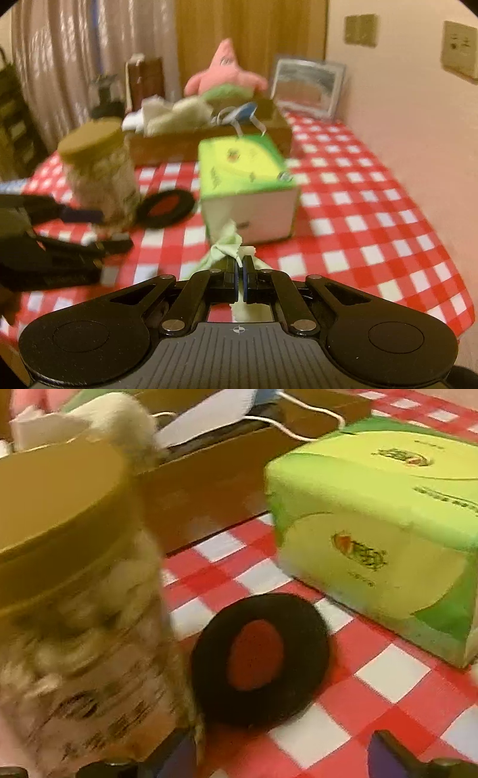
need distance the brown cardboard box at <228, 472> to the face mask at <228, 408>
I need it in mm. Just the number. 67
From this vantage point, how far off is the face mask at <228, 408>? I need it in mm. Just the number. 374
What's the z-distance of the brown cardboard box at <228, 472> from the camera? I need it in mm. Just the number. 343
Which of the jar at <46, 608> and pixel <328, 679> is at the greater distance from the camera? pixel <328, 679>
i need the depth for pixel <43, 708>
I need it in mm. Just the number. 144
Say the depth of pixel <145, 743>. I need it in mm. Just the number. 175
